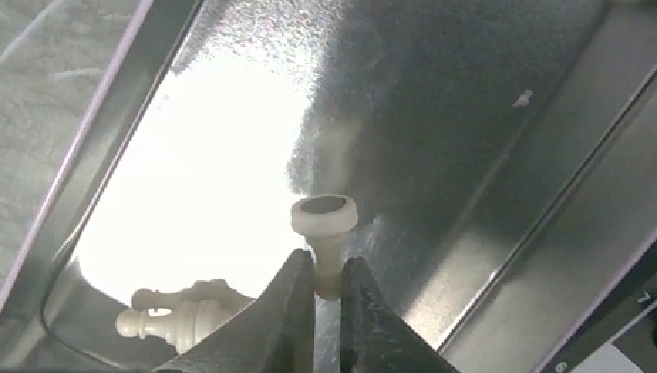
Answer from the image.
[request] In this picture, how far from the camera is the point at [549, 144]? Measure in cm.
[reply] 17 cm
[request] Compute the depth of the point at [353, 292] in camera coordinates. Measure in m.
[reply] 0.11 m
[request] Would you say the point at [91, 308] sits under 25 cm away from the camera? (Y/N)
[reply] Y
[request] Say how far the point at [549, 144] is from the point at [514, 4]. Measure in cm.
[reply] 4 cm
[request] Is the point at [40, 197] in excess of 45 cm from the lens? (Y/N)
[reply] N
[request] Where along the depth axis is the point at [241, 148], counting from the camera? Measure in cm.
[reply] 18 cm
